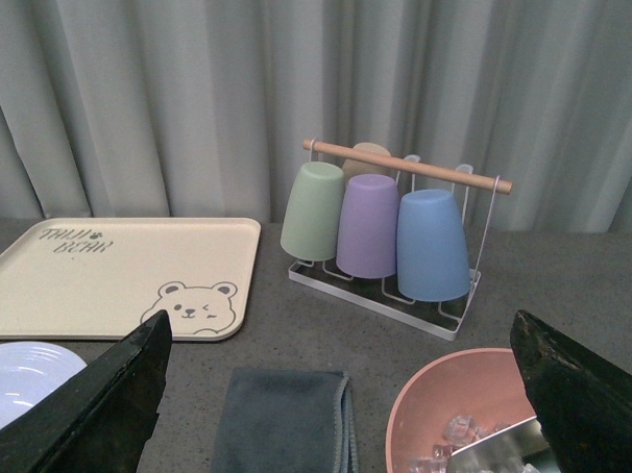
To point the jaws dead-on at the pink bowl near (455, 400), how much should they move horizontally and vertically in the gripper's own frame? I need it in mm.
The gripper should go 121 mm right and 225 mm down.
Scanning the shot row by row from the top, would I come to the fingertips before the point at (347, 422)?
Yes.
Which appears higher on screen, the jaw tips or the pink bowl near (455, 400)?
In the picture, the jaw tips appear higher than the pink bowl near (455, 400).
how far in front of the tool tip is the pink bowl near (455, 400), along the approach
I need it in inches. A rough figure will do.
6 in.
